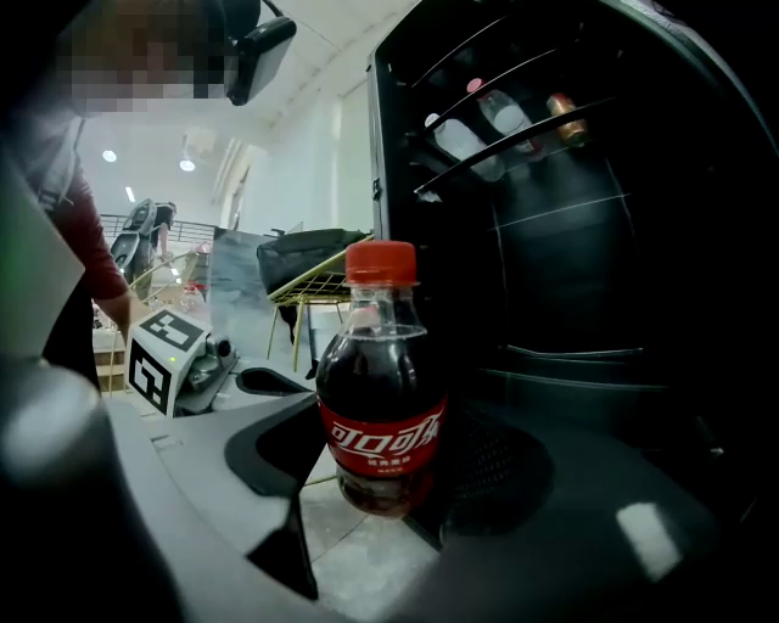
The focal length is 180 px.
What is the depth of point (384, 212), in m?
0.209
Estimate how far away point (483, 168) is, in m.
0.311
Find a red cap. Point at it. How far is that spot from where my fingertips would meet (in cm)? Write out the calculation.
Where the fingertips would meet: at (374, 394), depth: about 10.7 cm
Red cap: at (377, 263), depth: about 6.9 cm
Forward = object depth - fingertip depth = 6.9 - 10.7 = -3.8 cm
Right of the fingertips: about 0.4 cm
Down from the fingertips: about -7.0 cm
Straight-line distance = sqrt(forward^2 + right^2 + down^2) = sqrt((-3.8)^2 + 0.4^2 + (-7.0)^2) = 8.0 cm
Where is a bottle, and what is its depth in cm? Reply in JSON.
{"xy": [380, 375], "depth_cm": 6.2}
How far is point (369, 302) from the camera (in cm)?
7.2
